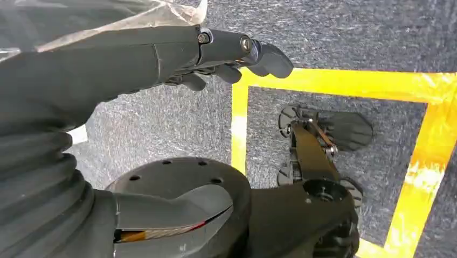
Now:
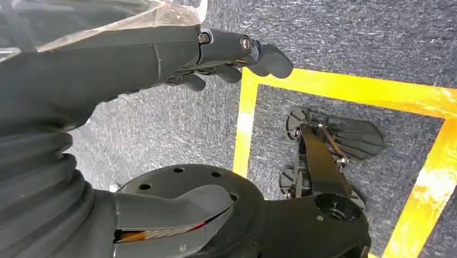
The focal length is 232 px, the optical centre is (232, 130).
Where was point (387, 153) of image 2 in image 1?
[378, 142]
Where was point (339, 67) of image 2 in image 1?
[324, 63]
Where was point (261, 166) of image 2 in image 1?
[258, 167]
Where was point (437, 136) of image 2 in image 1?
[423, 120]
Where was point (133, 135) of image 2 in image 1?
[131, 148]
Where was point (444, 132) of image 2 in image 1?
[429, 116]
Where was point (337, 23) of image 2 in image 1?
[317, 21]
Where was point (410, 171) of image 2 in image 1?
[402, 157]
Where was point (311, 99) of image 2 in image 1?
[300, 96]
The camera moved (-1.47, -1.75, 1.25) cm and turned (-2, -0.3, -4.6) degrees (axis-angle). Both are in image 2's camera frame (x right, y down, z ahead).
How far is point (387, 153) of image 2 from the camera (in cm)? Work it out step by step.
Match in image 1: (378, 142)
Lens distortion: small
Corrected for the turn = (378, 142) rotated by (2, 0.3, 4.6) degrees = (378, 146)
Shift in x = 378 - 387 = -9 px, too small to triangulate
Depth by eye ~ 55.9 cm
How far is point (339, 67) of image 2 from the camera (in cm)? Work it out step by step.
Match in image 1: (324, 63)
Lens distortion: small
Corrected for the turn = (324, 63) rotated by (2, 0.3, 4.6) degrees = (332, 62)
Shift in x = 332 - 339 = -7 px, too small to triangulate
Depth by eye ~ 57.9 cm
